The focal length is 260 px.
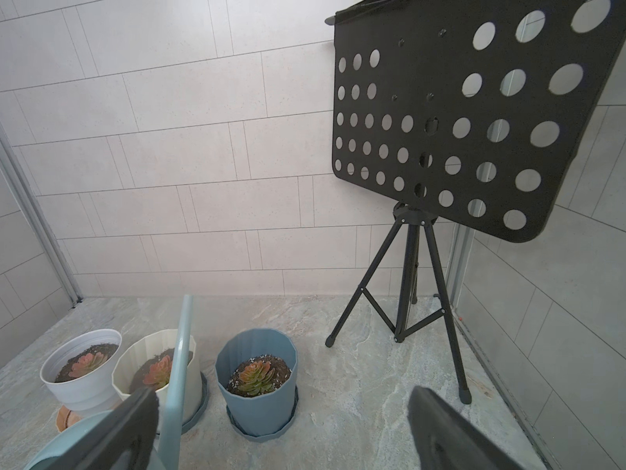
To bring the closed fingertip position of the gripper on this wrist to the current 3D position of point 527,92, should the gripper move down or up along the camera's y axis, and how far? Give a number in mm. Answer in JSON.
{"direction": "up", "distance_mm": 188}

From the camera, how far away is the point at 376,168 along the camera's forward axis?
0.51m

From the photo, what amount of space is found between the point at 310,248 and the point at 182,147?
416 millimetres

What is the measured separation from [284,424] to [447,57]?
0.56 m

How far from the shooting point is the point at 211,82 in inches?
23.09

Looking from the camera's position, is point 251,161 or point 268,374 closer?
point 268,374

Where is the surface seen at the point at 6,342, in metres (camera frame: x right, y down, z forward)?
(-0.869, 0.282, 0.625)

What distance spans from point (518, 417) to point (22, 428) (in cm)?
92.8

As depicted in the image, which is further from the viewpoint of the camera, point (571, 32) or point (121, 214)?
point (121, 214)

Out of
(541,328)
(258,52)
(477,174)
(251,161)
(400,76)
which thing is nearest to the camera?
(477,174)

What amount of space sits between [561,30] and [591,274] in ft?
1.03

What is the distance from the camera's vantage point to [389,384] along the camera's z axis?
0.52m

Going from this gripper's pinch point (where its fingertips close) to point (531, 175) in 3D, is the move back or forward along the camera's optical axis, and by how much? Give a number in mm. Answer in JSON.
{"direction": "forward", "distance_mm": 229}

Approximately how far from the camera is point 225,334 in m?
0.65

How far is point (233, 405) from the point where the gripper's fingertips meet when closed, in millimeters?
359

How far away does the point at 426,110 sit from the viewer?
15.85 inches

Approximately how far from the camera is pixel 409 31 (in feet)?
1.32

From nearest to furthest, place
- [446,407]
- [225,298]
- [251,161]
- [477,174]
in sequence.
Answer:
[446,407] → [477,174] → [251,161] → [225,298]

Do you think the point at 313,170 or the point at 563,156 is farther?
the point at 313,170

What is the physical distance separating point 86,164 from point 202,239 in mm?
350

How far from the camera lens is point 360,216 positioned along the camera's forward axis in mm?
716

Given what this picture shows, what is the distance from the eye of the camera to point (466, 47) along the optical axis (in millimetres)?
345

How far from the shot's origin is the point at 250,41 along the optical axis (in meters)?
0.56

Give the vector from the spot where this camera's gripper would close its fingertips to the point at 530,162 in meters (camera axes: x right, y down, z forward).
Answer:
(0.236, -0.125, 0.220)

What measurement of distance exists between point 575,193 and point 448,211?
19.2cm

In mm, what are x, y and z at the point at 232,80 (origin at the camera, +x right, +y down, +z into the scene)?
(-184, -319, 587)

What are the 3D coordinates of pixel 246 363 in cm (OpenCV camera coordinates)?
(-12.9, 23.1, 48.1)
